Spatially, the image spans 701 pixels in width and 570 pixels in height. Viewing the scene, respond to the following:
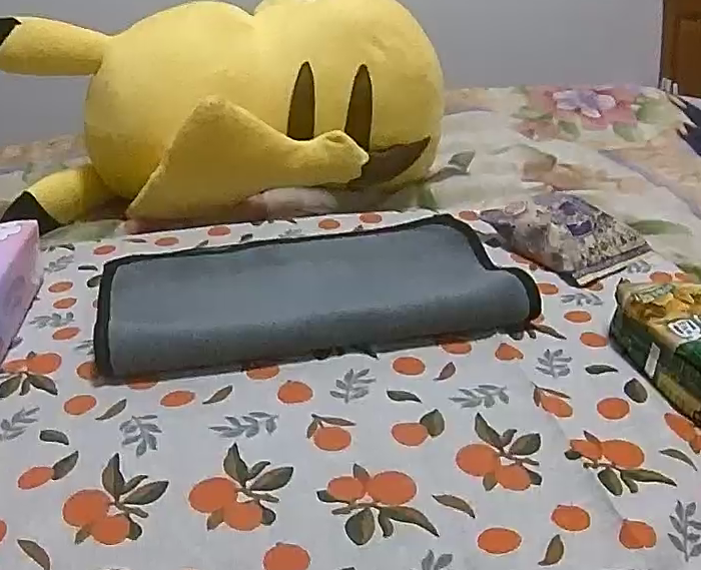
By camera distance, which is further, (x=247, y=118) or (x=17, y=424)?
(x=247, y=118)

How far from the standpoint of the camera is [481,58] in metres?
1.895

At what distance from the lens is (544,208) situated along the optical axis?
64.3 centimetres

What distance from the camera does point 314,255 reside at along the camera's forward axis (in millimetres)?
605

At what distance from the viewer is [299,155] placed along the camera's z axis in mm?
708

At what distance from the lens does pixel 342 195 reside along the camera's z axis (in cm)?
81.1

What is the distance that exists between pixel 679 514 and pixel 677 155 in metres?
0.796

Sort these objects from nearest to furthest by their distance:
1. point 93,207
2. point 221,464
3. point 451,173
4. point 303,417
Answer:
point 221,464 → point 303,417 → point 93,207 → point 451,173

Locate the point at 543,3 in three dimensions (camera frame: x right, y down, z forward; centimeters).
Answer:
(52.6, -76.3, 185.9)

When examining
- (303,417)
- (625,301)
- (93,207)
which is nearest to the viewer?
(303,417)

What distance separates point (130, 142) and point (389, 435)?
1.483 feet

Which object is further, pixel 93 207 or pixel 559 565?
pixel 93 207

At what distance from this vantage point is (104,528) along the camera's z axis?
0.330m

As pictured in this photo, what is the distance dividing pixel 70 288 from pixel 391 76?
0.388 m

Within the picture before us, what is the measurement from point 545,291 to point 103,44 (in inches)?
19.72

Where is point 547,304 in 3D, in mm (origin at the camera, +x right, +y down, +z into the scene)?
(150, 11, 555)

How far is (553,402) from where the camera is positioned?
1.421 ft

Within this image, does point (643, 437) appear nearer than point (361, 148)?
Yes

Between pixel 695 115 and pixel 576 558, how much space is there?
1.026m

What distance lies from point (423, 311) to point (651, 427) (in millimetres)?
168

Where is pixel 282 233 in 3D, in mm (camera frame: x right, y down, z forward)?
(-60, -46, 673)

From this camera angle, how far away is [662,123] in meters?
1.094

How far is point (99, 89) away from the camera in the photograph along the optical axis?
722 millimetres
